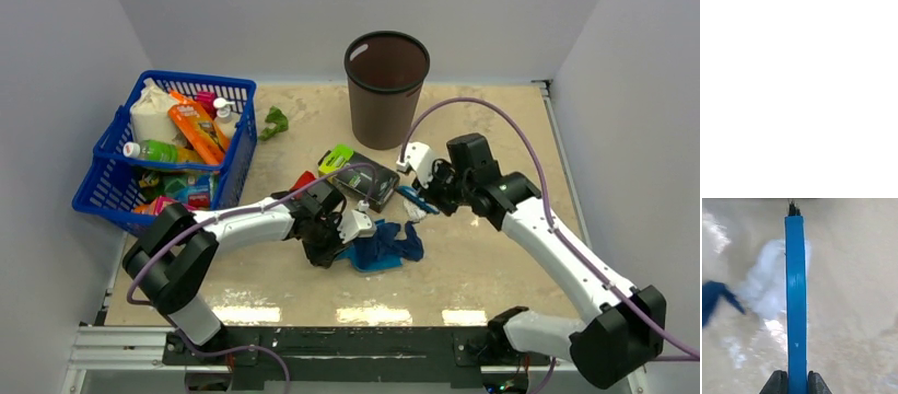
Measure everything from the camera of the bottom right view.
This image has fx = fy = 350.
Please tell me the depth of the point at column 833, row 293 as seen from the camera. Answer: 31 cm
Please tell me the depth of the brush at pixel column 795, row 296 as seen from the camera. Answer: 14 cm
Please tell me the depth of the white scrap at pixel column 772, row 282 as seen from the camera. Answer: 29 cm
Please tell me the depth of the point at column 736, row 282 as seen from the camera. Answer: 28 cm
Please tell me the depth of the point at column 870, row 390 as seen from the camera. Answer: 33 cm
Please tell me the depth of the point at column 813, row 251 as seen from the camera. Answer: 30 cm
